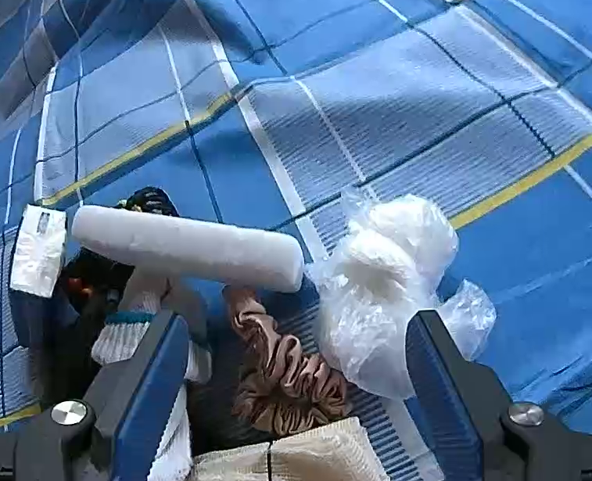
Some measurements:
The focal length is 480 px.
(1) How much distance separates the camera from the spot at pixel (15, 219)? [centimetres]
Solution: It's 32.2 centimetres away.
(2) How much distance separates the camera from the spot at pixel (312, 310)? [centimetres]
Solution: It's 21.7 centimetres away.
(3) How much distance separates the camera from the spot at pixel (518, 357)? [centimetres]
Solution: It's 17.8 centimetres away.
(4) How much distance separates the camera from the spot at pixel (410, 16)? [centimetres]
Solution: It's 30.9 centimetres away.
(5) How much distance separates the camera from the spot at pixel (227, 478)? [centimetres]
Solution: It's 16.1 centimetres away.
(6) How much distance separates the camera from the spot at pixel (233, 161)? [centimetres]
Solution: It's 28.6 centimetres away.
